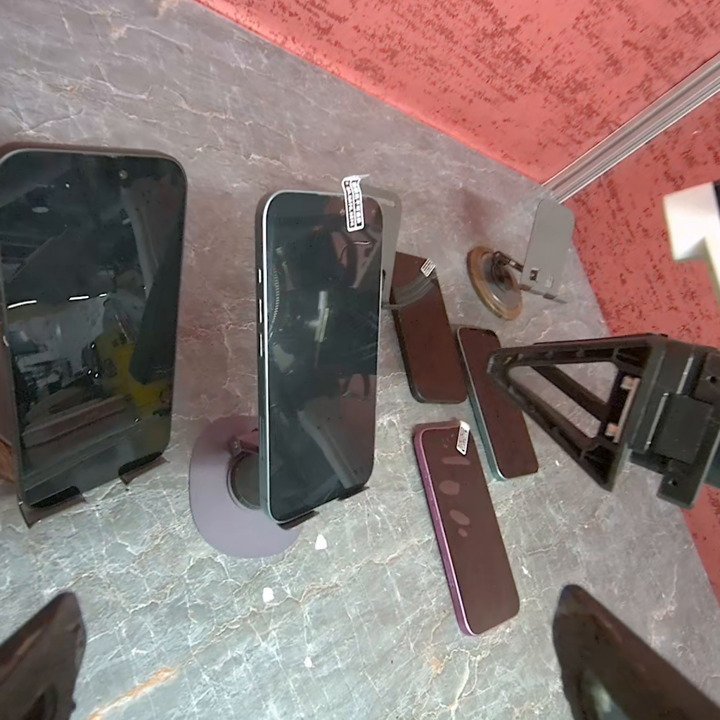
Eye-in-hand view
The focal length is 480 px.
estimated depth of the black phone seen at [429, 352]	450 millimetres
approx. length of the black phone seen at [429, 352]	147 millimetres
